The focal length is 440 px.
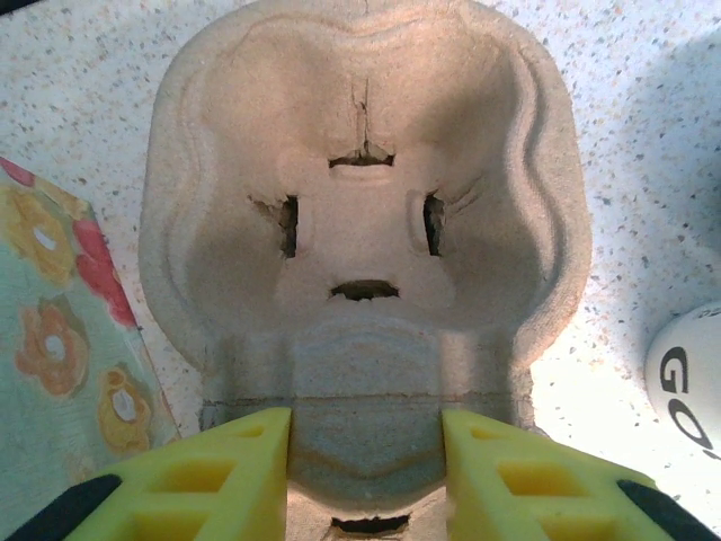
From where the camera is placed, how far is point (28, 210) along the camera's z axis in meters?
0.16

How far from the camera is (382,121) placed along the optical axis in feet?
0.45

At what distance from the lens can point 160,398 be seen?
193mm

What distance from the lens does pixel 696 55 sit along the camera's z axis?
0.697 ft

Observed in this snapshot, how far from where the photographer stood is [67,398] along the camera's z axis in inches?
5.49

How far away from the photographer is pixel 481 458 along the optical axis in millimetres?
69

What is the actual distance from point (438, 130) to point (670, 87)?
15.3 cm

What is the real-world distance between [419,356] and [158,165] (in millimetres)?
75

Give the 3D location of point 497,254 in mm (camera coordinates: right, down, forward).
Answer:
(35, -4, 112)

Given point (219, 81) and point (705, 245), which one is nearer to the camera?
point (219, 81)

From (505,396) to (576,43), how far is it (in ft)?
0.66

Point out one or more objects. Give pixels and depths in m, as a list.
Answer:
- top pulp carrier (361, 225): 0.142 m

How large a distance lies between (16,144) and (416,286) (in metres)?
0.22

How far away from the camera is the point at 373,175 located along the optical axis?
5.77 inches

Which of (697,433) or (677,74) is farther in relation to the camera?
(677,74)

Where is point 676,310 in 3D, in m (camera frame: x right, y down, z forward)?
(0.141, 0.018, 0.194)

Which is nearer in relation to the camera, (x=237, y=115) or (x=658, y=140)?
(x=237, y=115)

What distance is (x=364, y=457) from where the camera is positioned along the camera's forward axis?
3.43 inches
